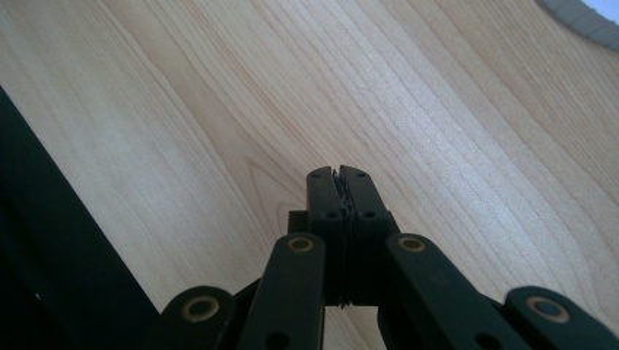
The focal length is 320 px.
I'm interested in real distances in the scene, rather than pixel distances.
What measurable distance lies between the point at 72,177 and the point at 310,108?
15.4 cm

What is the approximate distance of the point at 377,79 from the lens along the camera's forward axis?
171 millimetres

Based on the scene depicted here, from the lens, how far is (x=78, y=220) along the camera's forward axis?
7.80 inches

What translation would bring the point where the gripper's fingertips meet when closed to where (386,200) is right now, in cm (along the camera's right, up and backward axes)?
(3.3, -0.7, -5.9)

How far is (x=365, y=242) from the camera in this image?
0.266 feet

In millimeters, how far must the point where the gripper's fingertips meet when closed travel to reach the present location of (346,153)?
65

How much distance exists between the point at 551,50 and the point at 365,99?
0.096m

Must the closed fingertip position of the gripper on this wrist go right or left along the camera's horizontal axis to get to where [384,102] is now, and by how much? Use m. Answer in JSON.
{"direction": "right", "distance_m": 0.032}

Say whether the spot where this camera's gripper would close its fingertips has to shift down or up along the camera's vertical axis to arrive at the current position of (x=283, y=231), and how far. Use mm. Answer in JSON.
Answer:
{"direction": "down", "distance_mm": 25}

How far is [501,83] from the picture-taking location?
16.3cm

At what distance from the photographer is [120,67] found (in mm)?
191

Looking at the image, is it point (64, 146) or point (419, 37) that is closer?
point (419, 37)

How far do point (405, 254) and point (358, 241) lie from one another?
0.015 metres

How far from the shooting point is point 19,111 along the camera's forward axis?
0.201m

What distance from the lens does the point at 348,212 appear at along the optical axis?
8.8 cm

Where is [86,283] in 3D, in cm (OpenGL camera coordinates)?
(-14.1, -6.9, -20.0)

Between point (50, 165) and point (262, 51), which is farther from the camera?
point (50, 165)

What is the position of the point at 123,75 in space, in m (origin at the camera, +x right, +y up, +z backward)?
(-0.112, 0.060, -0.191)

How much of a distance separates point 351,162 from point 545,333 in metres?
0.130

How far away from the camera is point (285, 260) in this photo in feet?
0.219

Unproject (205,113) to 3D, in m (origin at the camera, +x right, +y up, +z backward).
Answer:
(-0.060, 0.036, -0.184)

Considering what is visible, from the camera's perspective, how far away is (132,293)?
0.195m

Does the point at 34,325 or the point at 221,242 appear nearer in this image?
the point at 221,242

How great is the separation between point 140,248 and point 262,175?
0.088 m

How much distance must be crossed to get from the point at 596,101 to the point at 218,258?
0.709ft
